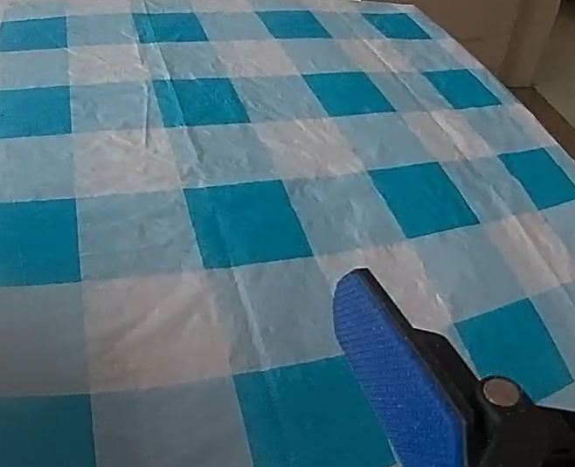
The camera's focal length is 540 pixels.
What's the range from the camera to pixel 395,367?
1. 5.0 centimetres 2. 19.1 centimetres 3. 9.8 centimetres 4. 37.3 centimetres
3. 9.8 centimetres

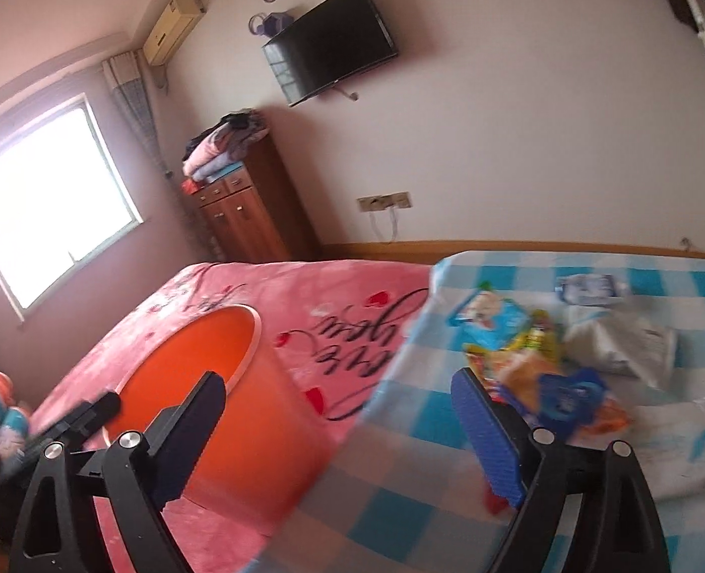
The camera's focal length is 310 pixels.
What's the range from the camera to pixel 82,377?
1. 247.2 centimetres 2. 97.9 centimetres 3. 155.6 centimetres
2. 97.9 centimetres

